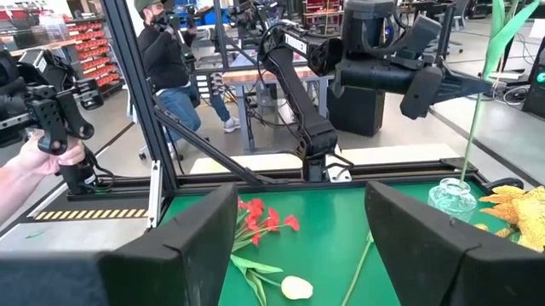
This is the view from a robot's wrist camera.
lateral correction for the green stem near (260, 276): left
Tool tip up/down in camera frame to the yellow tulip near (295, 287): down
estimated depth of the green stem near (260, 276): 46.3 cm
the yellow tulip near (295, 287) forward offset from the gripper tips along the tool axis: 22.7 cm
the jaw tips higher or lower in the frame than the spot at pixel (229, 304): higher
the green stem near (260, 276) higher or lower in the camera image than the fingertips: lower
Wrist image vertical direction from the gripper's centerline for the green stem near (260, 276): down
